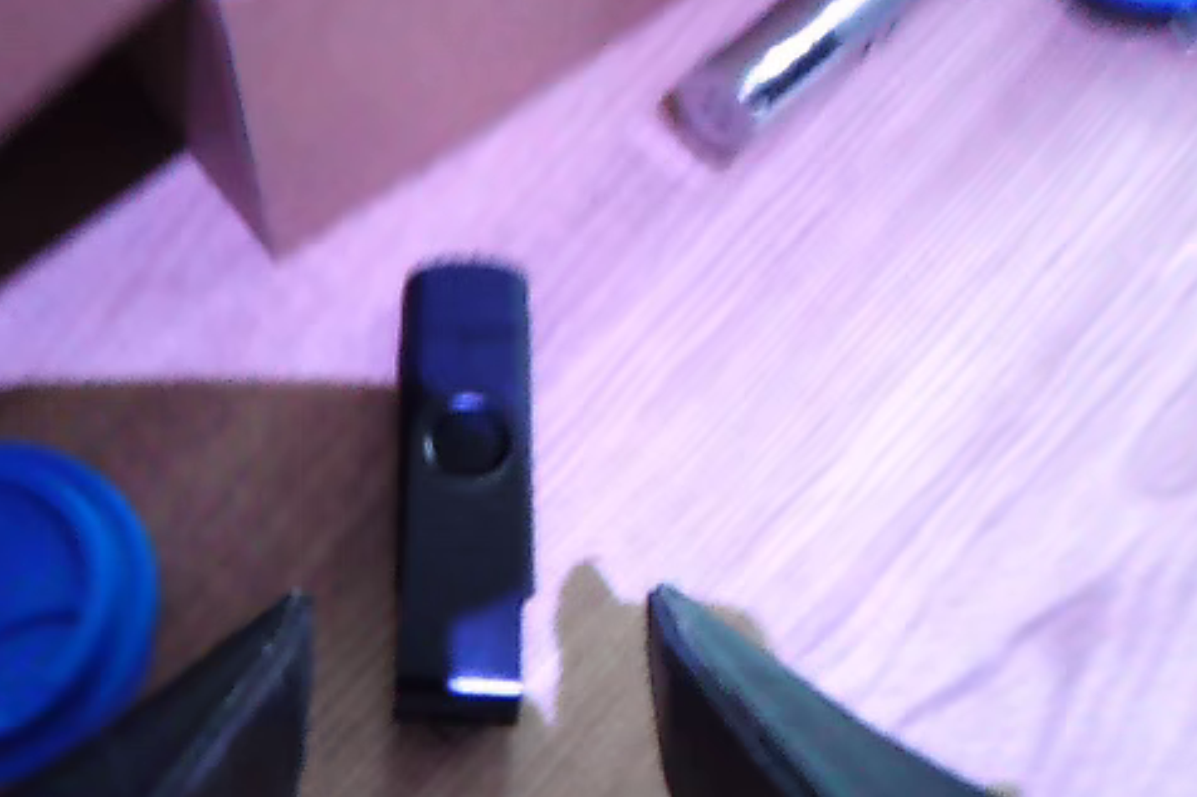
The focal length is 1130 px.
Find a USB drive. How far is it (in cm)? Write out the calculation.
Pixel: (463, 491)
Endpoints: (465, 260), (465, 722)
Apparent size = 722 - 260 = 462 px
True size ≈ 6.9 cm
Depth = focal length · true size / apparent size = 1130 · 6.9 / 462 = 16.9 cm
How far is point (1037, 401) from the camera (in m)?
0.183
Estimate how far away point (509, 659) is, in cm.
15.1
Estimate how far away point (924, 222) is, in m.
0.195
